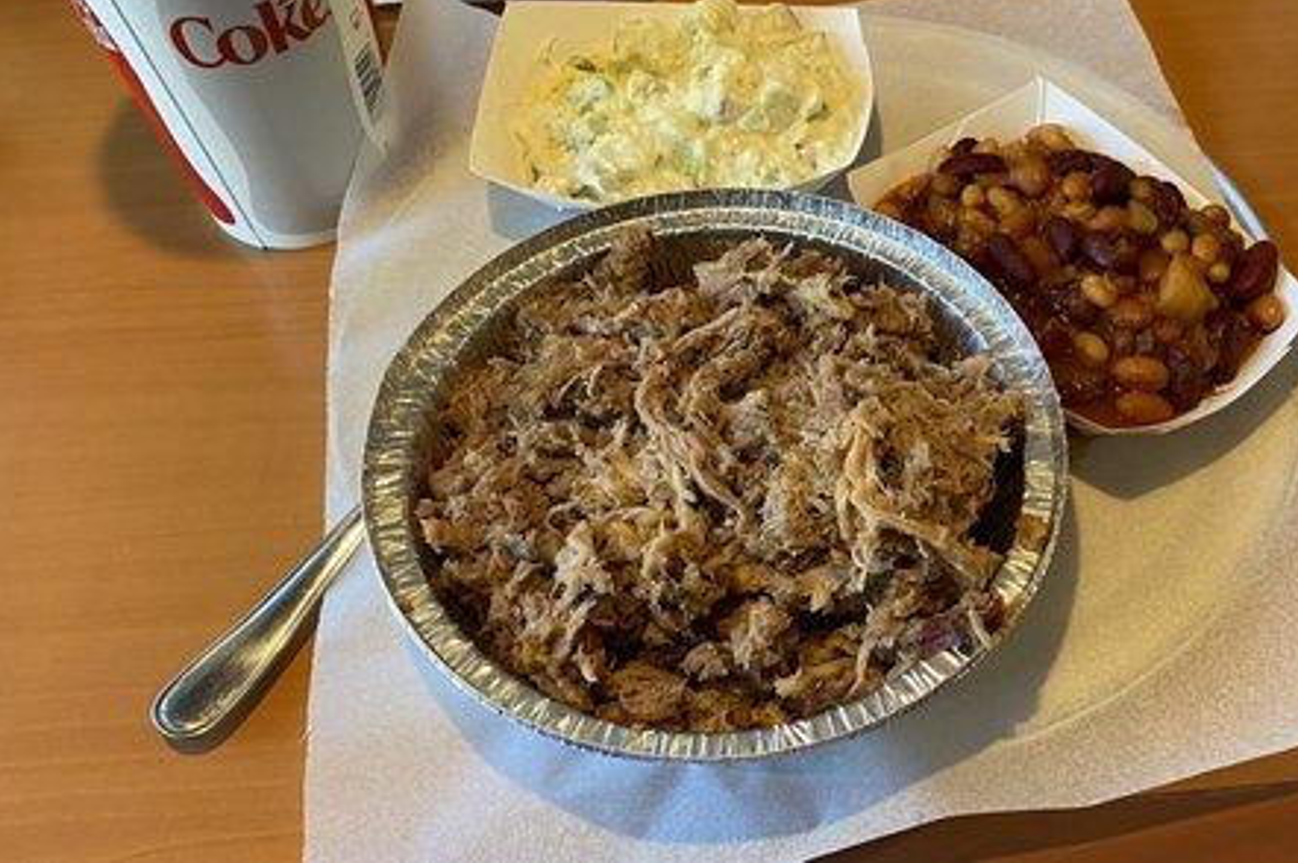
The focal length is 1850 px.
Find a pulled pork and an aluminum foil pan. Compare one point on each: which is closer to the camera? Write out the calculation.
Pulled pork: at (718, 491), depth: about 46.1 cm
Aluminum foil pan: at (679, 250), depth: about 53.5 cm
Compare the depths: 46.1 < 53.5
Answer: pulled pork
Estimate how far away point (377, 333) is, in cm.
57.4
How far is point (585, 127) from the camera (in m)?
0.599
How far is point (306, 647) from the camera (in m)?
0.499
